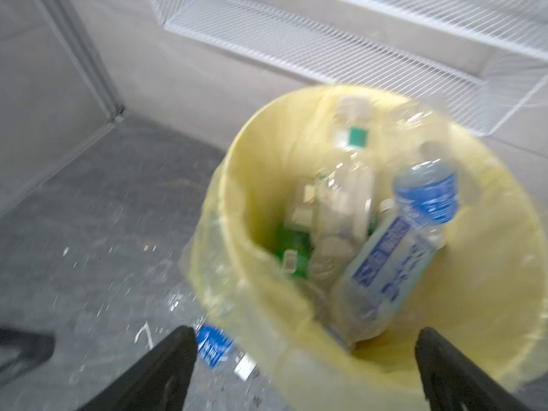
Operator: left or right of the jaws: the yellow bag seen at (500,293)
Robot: right
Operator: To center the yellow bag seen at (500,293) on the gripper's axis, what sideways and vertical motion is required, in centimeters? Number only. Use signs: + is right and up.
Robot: [16.3, -5.9]
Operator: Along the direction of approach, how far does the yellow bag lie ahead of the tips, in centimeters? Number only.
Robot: 7.6
